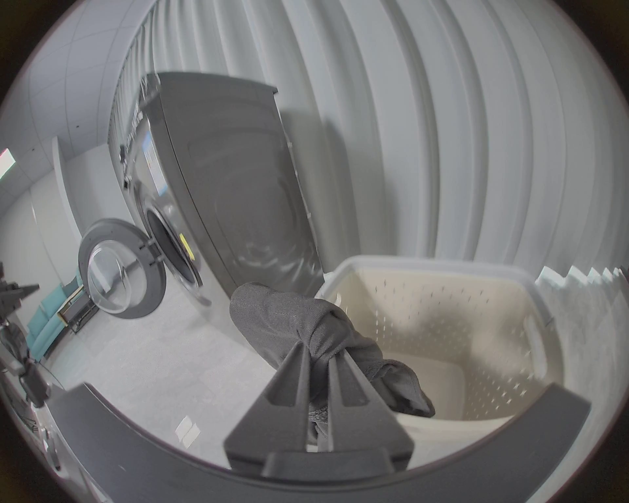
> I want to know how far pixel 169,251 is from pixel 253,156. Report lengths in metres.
0.518m
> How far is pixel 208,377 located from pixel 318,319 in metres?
0.767m
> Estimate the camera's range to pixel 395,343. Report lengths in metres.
0.413m
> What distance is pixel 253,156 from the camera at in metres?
0.383m
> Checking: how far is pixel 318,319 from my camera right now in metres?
0.081m
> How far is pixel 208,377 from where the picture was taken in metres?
0.509m
